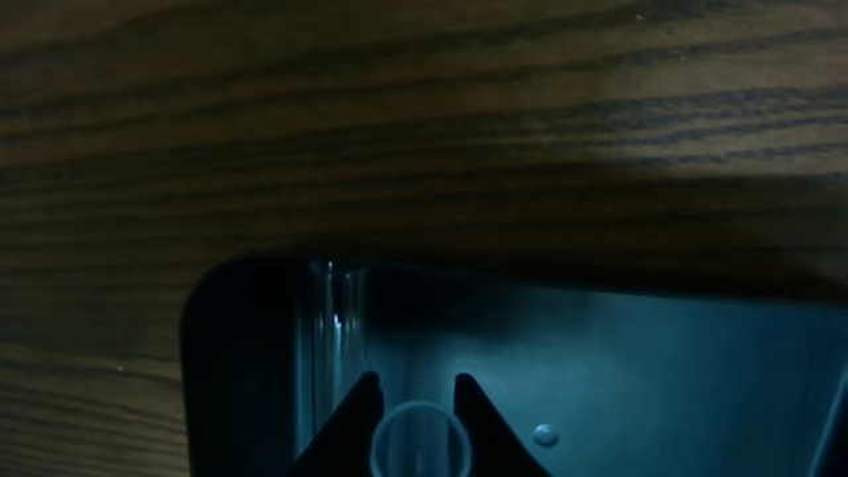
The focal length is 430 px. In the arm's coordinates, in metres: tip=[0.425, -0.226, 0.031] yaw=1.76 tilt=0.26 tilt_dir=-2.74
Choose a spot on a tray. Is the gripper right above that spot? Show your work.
Tray: pixel (636, 371)
Going straight down, the gripper lands at: (426, 331)
Gap right in the image ≈ 0.063 m
Gap up in the image ≈ -0.009 m
Image right, in the arm's axes = (cos(yaw), sin(yaw)) = (cos(1.76), sin(1.76)) = (-0.188, 0.982)
Image up, in the arm's axes = (-sin(yaw), cos(yaw)) = (-0.982, -0.188)
Move = gap right × image right + gap up × image up = 0.063 × (-0.188, 0.982) + (-0.009) × (-0.982, -0.188) = (-0.003, 0.064) m
Target = tip + move = (0.425, -0.226) + (-0.003, 0.064) = (0.422, -0.162) m
Length of the move = √((-0.003)² + 0.064²) = 0.064 m
Lined up (within 0.02 m)? 0.064 ≥ 0.02, so no
